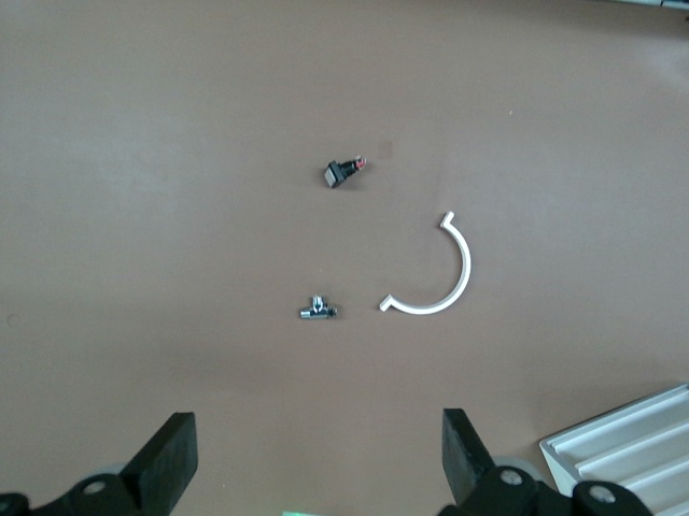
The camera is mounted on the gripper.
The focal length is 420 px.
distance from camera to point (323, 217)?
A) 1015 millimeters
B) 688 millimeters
B
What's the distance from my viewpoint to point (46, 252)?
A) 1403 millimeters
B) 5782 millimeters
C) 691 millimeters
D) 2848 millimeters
C
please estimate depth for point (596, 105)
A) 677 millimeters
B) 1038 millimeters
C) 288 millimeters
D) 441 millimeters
A
